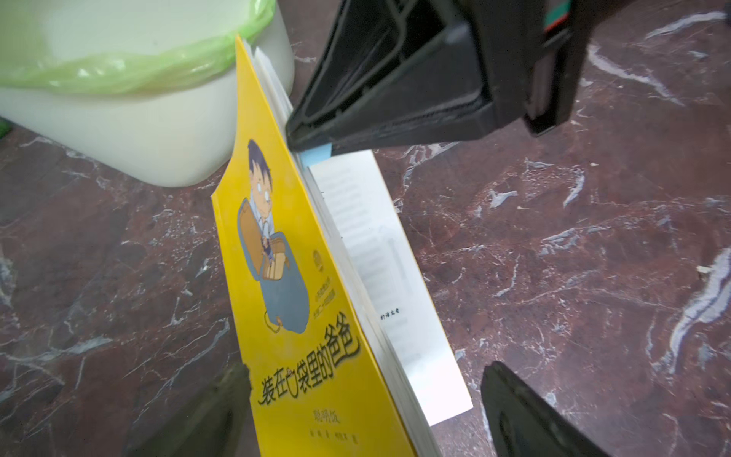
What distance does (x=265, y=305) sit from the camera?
0.500 feet

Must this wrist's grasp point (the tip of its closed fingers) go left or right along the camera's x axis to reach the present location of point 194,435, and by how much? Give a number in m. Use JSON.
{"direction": "left", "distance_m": 0.043}

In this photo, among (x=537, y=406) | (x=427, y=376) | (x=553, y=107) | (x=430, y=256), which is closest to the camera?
(x=537, y=406)

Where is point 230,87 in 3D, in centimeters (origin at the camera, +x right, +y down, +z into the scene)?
(-10.1, -9.9, 19.3)

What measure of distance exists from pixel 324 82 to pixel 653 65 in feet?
1.083

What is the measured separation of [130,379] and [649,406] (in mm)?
377

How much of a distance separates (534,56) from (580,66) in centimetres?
2.4

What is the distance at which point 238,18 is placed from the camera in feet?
0.541

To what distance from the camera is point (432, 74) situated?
0.067 metres

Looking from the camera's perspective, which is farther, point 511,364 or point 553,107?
point 511,364

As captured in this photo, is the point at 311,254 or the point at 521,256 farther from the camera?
the point at 521,256

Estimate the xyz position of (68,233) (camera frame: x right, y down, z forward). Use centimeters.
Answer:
(-27.7, 0.4, 23.9)

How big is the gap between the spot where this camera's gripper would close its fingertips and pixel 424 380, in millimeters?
110

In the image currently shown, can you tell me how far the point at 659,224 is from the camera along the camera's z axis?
0.661ft

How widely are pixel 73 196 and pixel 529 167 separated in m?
0.428

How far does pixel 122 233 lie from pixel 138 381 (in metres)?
0.123

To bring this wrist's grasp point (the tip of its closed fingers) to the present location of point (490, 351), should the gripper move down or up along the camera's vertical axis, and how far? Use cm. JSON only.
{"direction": "down", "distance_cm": 3.4}

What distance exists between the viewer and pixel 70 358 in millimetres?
208

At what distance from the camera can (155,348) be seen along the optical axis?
205 mm

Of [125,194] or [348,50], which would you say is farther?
[125,194]

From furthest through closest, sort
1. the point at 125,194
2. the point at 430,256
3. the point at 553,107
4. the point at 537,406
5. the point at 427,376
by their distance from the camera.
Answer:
the point at 125,194 → the point at 430,256 → the point at 427,376 → the point at 553,107 → the point at 537,406

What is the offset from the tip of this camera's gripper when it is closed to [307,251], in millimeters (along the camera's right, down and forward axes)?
(-25, -41, 17)

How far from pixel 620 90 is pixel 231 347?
15.72 inches

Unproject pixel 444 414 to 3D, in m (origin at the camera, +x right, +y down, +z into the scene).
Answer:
(0.056, 0.122, 0.178)

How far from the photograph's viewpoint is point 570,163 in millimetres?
220

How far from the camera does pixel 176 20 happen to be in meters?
0.143

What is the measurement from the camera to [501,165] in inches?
8.83
